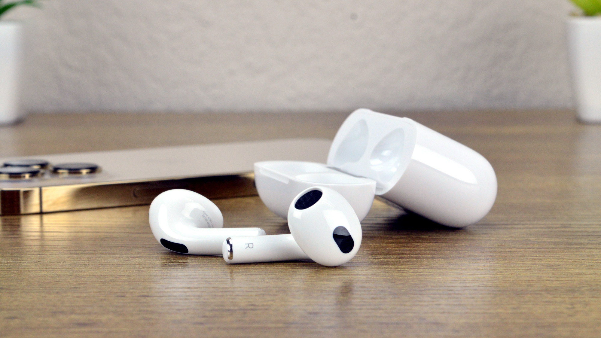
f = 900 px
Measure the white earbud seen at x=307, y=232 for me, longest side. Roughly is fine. 3 cm
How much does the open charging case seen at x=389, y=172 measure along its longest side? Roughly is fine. 6 cm
